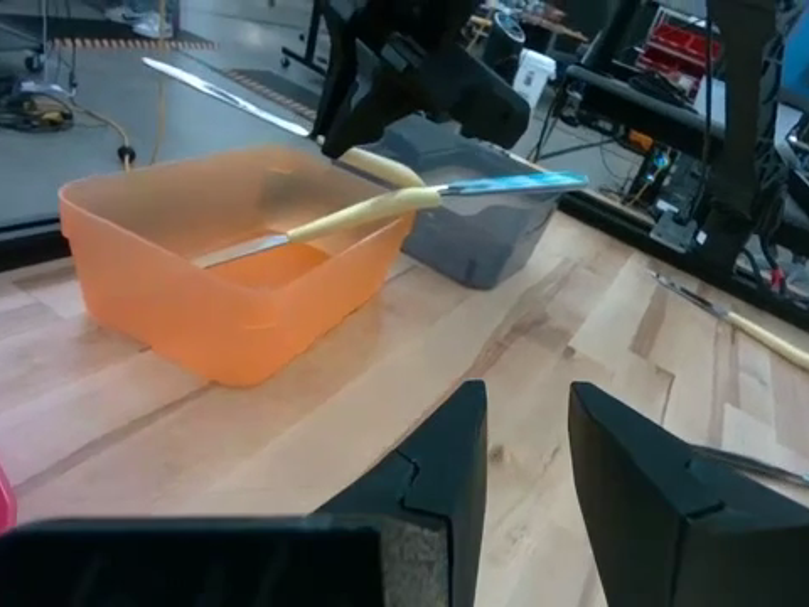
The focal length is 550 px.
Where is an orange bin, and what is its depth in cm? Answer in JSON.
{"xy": [230, 317], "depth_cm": 25.4}
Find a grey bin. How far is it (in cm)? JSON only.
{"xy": [477, 247], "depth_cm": 45.2}
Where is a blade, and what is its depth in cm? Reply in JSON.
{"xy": [668, 284], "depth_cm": 64.2}
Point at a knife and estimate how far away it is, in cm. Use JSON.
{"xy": [784, 348], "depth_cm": 57.4}
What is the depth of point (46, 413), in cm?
23.6
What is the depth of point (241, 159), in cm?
38.6
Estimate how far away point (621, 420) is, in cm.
8.6
